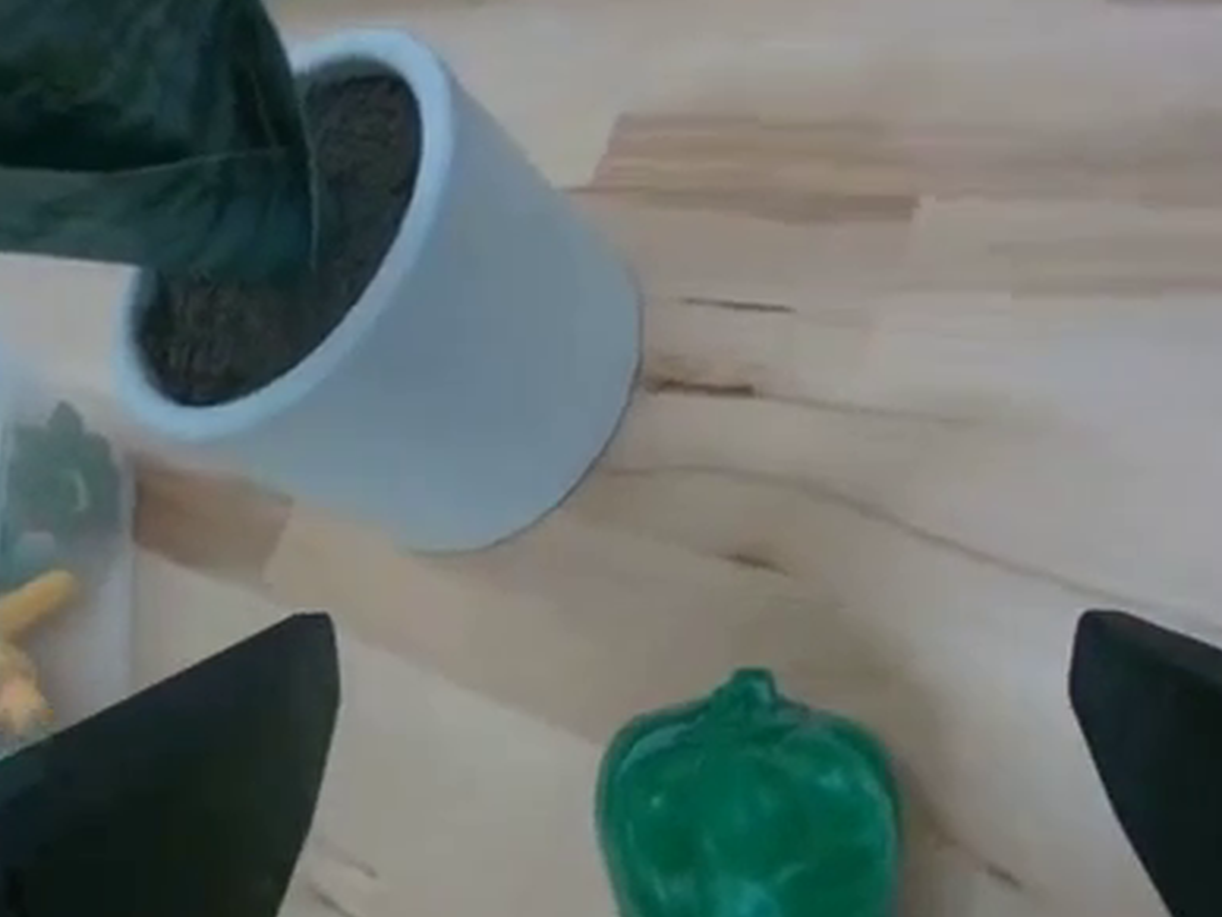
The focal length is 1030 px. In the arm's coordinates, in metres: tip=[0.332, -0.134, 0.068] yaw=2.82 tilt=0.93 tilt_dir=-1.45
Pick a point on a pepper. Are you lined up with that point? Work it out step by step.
Pepper: at (751, 842)
Spot straight below the gripper: (874, 747)
Gap right in the image: about -0.015 m
Gap up in the image: about -0.015 m
Image right, in the arm's axes = (cos(yaw), sin(yaw)) = (cos(2.82), sin(2.82)) = (-0.949, 0.316)
Image up, in the arm's axes = (-sin(yaw), cos(yaw)) = (-0.316, -0.949)
Move = gap right * image right + gap up * image up = -0.015 * (-0.949, 0.316) + (-0.015) * (-0.316, -0.949) = (0.019, 0.009) m
Target = tip + move = (0.332, -0.134) + (0.019, 0.009) = (0.351, -0.125) m
Length of the move = sqrt(0.019^2 + 0.009^2) = 0.021 m
Lined up (within 0.02 m)? 0.021 >= 0.02, so no
